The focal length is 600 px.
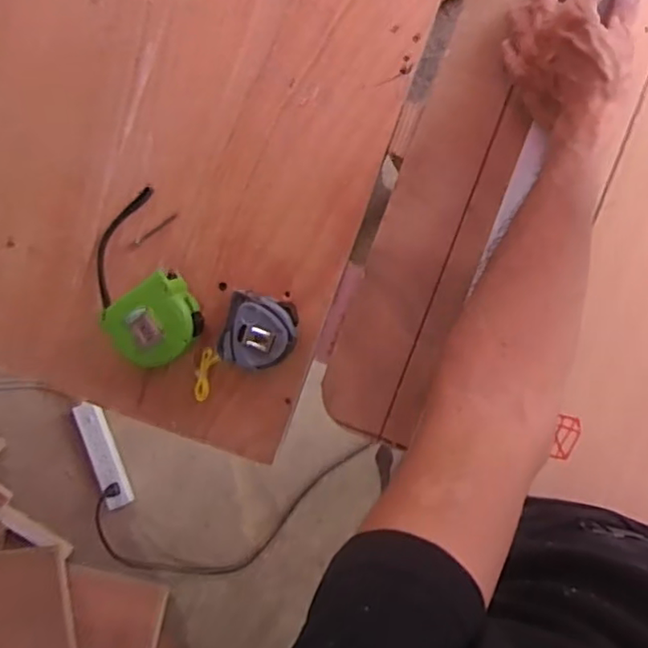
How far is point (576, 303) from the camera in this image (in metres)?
0.383

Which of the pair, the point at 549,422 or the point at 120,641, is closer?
the point at 549,422

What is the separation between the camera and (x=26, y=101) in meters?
0.578

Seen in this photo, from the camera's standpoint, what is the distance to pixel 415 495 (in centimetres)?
30.6

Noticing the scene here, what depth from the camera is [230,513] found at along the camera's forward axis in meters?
1.435

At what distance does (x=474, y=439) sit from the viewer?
326mm

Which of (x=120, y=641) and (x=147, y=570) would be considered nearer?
(x=120, y=641)

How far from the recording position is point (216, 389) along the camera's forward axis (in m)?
0.588

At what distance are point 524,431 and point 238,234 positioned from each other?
334 millimetres

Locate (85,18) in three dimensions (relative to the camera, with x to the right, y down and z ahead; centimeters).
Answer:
(-21.3, -28.0, 55.5)

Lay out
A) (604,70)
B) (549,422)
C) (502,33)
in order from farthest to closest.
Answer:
(502,33) > (604,70) > (549,422)

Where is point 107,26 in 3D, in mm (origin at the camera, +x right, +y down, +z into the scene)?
(-193, -272, 551)

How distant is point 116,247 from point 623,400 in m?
0.494

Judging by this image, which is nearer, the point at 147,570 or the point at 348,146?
the point at 348,146

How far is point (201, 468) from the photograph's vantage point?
146.0 cm

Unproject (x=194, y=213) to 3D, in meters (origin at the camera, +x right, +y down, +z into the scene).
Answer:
(-0.116, -0.106, 0.575)

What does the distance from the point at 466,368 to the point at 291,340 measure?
22.5 cm

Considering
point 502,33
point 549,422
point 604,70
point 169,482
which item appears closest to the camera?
point 549,422

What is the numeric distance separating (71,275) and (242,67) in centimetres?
24.9

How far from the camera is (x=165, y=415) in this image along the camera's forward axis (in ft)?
1.994

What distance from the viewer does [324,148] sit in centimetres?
54.5

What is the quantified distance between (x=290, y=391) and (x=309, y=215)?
0.552ft

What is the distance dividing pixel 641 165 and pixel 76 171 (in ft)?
1.698
